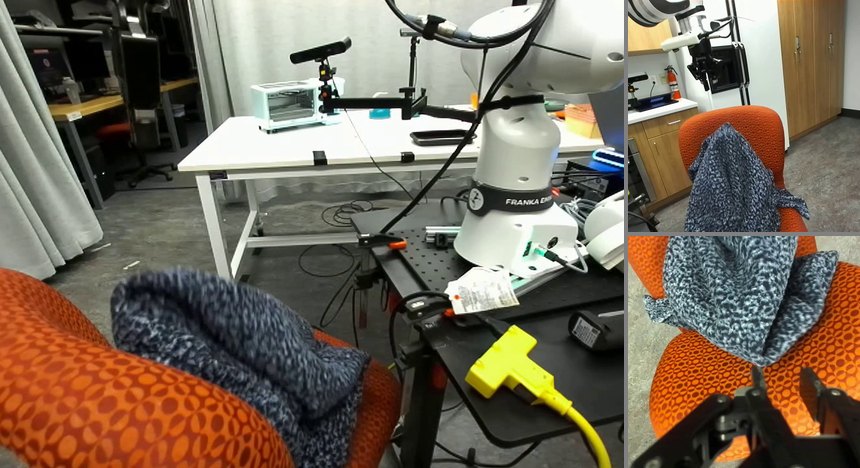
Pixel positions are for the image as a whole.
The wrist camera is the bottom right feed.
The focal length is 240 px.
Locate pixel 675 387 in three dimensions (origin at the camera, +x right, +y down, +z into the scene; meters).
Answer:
(-0.128, 0.067, 0.439)

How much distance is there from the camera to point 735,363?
1.476 feet

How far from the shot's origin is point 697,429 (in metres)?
0.097

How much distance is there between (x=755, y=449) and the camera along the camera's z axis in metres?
0.093

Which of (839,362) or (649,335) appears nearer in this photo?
(839,362)

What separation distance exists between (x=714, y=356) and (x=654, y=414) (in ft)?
0.523

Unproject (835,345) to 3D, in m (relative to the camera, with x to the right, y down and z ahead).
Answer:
(0.139, -0.010, 0.364)

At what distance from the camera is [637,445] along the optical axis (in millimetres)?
1693

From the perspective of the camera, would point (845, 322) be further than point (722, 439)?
Yes

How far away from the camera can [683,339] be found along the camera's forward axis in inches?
22.00

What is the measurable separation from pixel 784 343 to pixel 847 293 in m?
0.165

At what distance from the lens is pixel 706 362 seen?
47.8 cm

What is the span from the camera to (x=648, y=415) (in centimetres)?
157.6

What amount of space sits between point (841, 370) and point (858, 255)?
1.032m

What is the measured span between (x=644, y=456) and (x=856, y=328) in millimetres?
350

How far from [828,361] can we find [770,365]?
9.7 centimetres

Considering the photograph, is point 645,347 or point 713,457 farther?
point 645,347

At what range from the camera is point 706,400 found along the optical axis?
11.9 cm

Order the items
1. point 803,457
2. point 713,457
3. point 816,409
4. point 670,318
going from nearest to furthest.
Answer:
point 803,457
point 713,457
point 816,409
point 670,318

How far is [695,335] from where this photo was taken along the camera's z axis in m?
0.554

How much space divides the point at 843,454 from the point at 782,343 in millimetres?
237

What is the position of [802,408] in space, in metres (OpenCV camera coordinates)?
(0.087, 0.083, 0.353)

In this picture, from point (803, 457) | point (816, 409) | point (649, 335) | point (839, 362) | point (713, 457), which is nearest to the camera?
point (803, 457)
